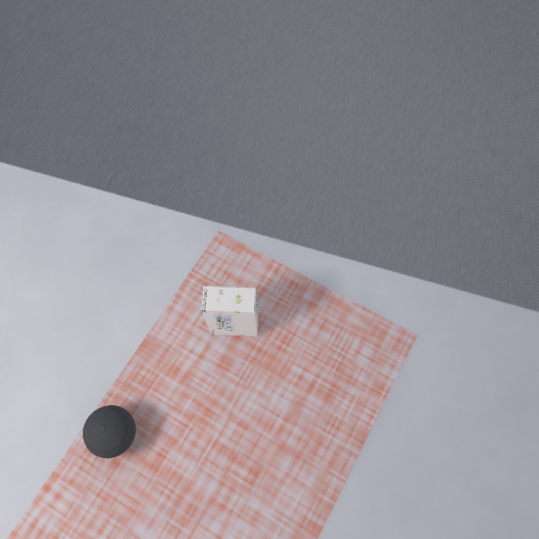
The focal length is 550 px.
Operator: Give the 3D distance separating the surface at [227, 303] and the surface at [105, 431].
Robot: 14 cm
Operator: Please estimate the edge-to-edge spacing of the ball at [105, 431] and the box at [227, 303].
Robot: 9 cm
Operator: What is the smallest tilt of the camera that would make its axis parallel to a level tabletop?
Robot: 67°
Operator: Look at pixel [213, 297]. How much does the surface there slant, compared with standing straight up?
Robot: 90°
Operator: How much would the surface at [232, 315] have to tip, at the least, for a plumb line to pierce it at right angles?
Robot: 89°
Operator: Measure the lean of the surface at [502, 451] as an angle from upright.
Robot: 90°
